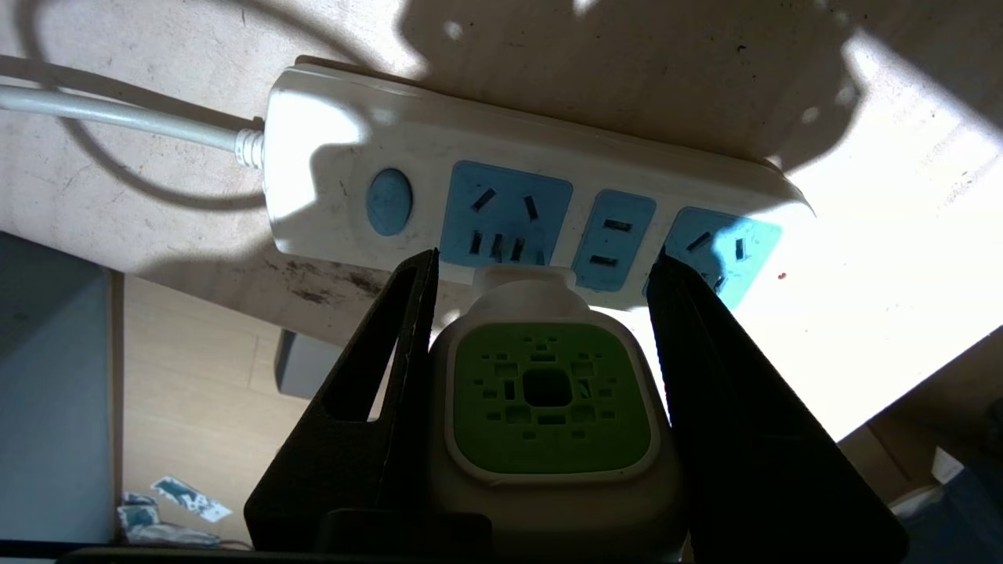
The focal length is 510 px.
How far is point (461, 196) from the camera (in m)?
0.148
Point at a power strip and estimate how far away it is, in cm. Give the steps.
Position in the image: (508, 188)
Edges: (264, 151), (775, 256)
Apparent span = √((775 - 264)² + (256 - 151)²) = 522 px
Real span ≈ 15.4 cm
Depth = focal length · real span / apparent span = 510 · 15.4 / 522 = 15.0 cm
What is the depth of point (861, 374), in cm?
22.9
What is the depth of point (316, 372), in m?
0.981
